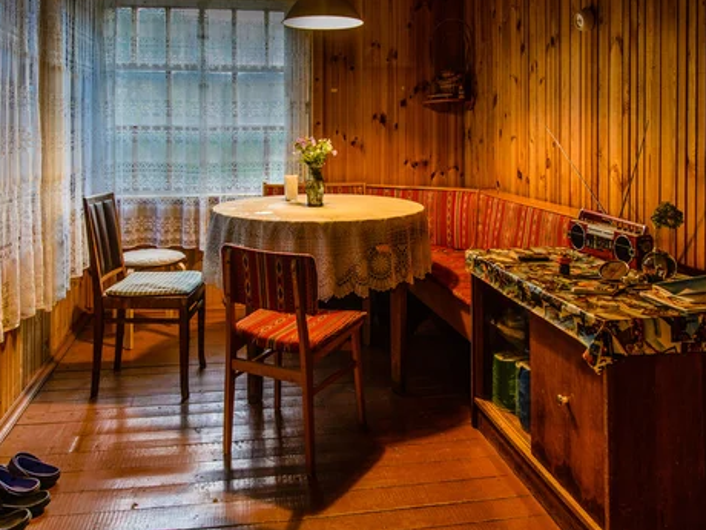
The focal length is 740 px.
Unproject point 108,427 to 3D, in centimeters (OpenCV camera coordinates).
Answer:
(-101, 67, 302)

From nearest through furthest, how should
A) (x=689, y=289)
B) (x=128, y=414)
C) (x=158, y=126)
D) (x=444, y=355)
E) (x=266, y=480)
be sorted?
(x=689, y=289) → (x=266, y=480) → (x=128, y=414) → (x=444, y=355) → (x=158, y=126)

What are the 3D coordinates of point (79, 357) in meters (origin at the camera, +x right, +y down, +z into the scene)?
(-1.50, 0.51, 4.04)

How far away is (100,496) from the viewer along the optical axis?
7.96ft

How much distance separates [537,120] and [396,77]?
1.47 metres

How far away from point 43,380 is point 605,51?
2989 mm

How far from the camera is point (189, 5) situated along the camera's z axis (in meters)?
4.87

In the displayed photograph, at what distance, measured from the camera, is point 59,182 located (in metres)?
3.57

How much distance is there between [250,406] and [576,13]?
91.6 inches

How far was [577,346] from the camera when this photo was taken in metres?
2.04

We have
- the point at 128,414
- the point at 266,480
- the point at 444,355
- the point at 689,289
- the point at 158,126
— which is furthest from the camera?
the point at 158,126

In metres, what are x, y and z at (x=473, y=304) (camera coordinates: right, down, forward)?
(0.48, 0.16, 2.92)

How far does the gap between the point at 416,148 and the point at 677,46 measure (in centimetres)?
269

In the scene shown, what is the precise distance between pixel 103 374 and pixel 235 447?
125 cm

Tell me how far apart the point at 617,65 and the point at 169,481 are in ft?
7.81

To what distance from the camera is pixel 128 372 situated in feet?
12.4

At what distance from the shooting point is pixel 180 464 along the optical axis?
105 inches

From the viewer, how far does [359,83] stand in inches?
201

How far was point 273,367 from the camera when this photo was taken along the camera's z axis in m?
2.64

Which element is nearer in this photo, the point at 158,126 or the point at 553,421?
the point at 553,421

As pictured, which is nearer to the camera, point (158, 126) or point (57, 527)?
point (57, 527)

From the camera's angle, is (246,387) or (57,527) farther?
(246,387)

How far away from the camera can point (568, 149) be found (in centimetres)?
355
